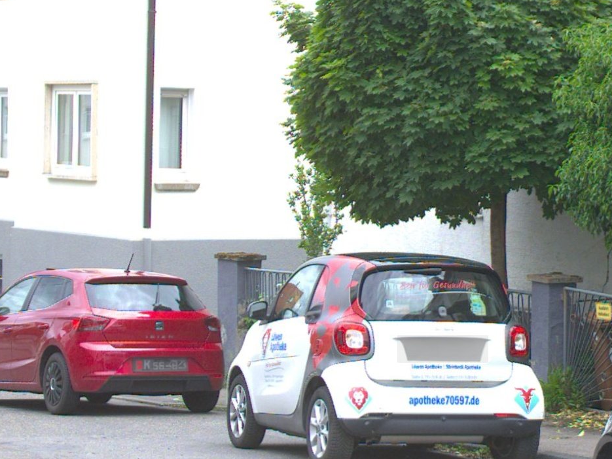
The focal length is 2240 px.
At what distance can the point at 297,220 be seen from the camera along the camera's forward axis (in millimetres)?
32397

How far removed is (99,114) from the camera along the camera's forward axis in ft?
107

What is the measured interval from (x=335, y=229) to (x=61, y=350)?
5.10m

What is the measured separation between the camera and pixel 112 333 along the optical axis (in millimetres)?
21547

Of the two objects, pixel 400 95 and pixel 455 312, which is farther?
pixel 400 95

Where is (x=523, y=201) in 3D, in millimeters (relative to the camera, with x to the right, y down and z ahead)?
(2213, -280, 22759)

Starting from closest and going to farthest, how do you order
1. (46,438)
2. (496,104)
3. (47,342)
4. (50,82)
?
(46,438) → (496,104) → (47,342) → (50,82)

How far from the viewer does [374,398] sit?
1552 centimetres

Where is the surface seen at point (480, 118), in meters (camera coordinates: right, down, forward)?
(1.63, -1.02, 20.91)

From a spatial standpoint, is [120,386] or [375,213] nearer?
[120,386]

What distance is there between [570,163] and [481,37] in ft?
4.69

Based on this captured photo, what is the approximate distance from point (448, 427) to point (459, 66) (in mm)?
6100

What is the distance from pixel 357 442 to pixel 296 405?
1182 millimetres

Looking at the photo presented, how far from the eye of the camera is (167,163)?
31129mm

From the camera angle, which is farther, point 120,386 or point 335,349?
point 120,386

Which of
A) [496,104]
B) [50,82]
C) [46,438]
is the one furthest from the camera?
[50,82]

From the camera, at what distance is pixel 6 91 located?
3727 cm

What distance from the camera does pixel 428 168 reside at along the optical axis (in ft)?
70.2

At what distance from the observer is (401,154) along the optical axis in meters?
21.5

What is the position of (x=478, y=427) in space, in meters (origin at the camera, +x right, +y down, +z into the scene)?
(1.21, 1.38, 15.72)

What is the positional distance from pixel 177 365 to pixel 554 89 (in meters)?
4.49

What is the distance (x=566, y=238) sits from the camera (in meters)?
24.3

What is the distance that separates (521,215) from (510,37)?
102 inches
